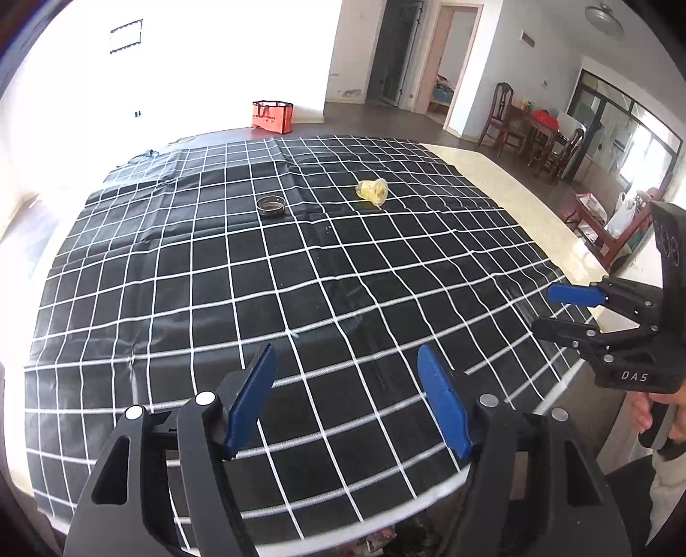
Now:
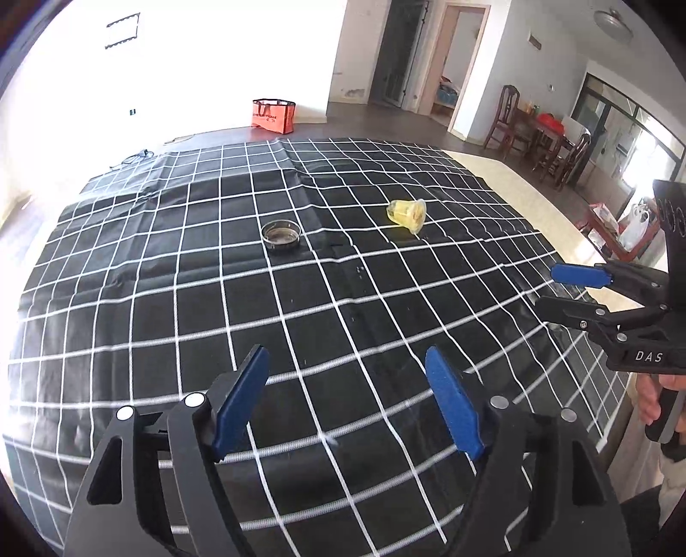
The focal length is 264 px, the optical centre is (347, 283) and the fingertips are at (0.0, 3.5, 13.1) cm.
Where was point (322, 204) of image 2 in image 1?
[304, 185]
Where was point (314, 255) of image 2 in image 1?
[294, 218]
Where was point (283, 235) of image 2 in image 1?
[272, 205]
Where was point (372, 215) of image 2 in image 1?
[344, 193]
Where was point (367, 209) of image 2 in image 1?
[341, 189]
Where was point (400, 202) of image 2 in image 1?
[366, 182]
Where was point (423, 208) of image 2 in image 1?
[384, 186]
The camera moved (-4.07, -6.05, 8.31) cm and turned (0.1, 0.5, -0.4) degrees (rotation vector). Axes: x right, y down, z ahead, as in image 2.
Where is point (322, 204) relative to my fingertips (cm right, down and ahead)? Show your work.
In image 1: (304, 185)
Lens distortion: small
Corrected for the turn = (304, 185) rotated by (-0.1, -0.5, 0.4) degrees = (302, 185)
Parallax in x = 302 − 322 = -20 px
Pixels from centre = 302 − 347 = -45 px
Depth = (focal length × move right − pixels from centre × move ahead) ÷ parallax = (264 × (-4.07) − (-45) × 8.31) ÷ (-20) = (-1074.48 − (-373.95)) ÷ (-20) = -700.53 ÷ (-20) = 35.0 cm
Right of the camera ≈ -3.4 cm
Down from the camera ≈ -11.0 cm
Offset = (right, down, depth) − fingertips = (-3.4, -11.0, 35.0) − (0.0, 3.5, 13.1) = (-3.4, -14.5, 21.9) cm
Between the fingers? no
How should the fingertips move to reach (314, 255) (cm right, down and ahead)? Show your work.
In image 1: (294, 218)
Lens distortion: too large to triangulate
Estimated depth ≈ 27.0 cm
Right of the camera = (x − centre x) × depth ÷ focal length = (314 − 347) × 27.0 ÷ 264 = -3.4 cm
Down from the camera = (y − centre y) × depth ÷ focal length = (255 − 283) × 27.0 ÷ 264 = -2.9 cm
Offset = (right, down, depth) − fingertips = (-3.4, -2.9, 27.0) − (0.0, 3.5, 13.1) = (-3.4, -6.4, 13.9) cm
Between the fingers? no
